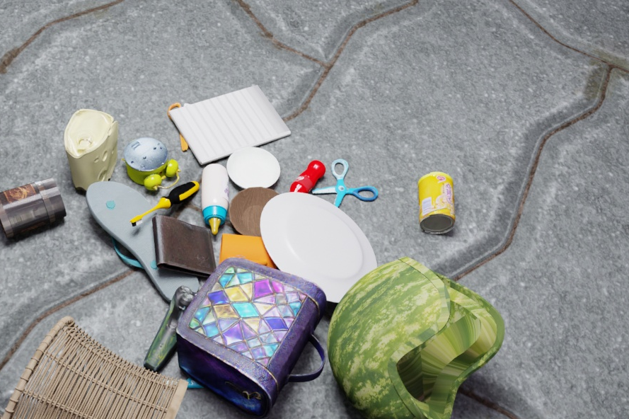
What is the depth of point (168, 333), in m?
1.035
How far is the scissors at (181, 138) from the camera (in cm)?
131.3
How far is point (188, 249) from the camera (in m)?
1.119
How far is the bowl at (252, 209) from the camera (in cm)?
121.0
